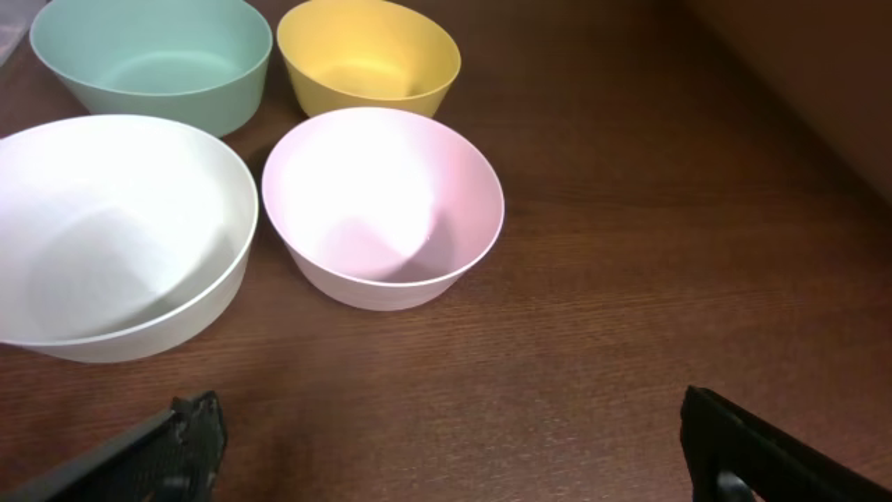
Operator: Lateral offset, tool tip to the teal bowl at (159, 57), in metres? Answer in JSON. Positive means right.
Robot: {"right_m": -0.196}
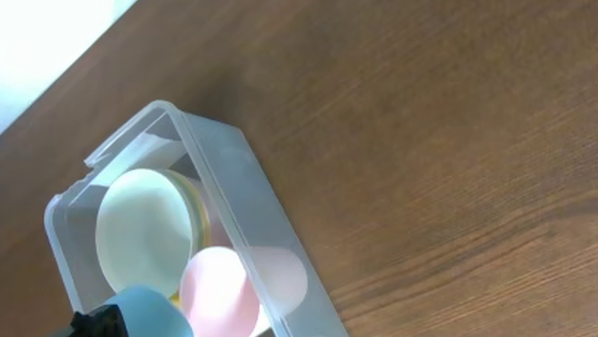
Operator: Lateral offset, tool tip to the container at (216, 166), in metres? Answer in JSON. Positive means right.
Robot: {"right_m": -0.115}
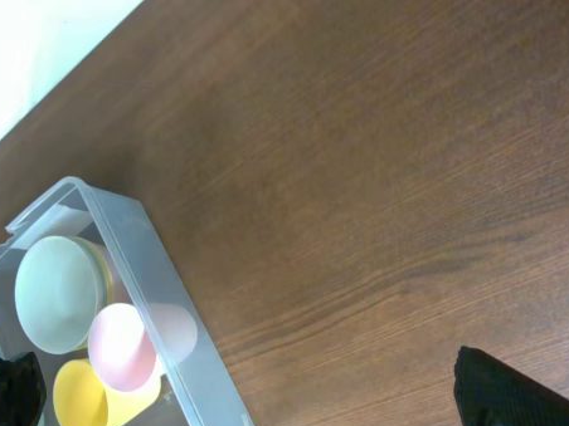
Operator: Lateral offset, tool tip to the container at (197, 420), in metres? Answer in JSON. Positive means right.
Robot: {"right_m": -0.034}
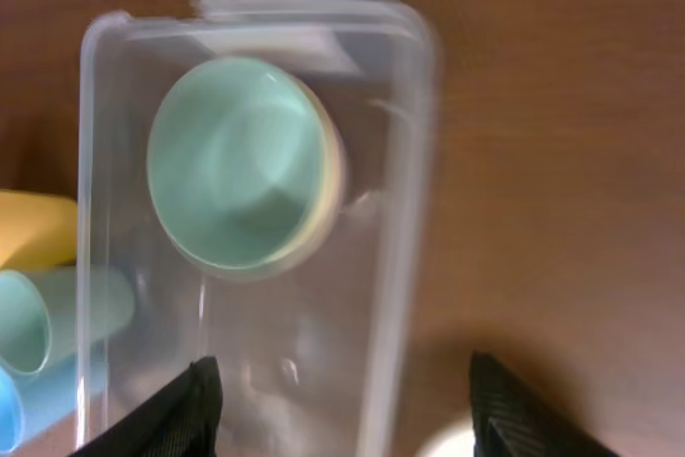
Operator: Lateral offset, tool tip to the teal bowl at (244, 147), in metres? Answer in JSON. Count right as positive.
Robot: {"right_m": -0.064}
